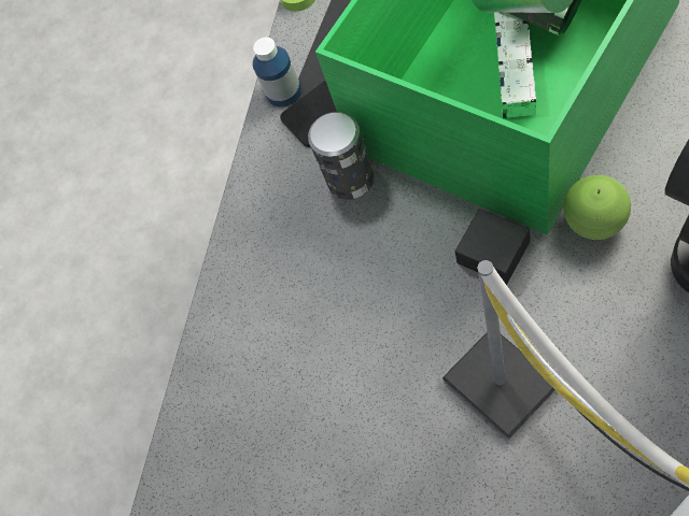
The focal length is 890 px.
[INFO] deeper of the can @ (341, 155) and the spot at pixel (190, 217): the spot at pixel (190, 217)
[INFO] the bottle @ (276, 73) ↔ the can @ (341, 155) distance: 200 millimetres
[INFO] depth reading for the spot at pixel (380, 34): 1154 millimetres
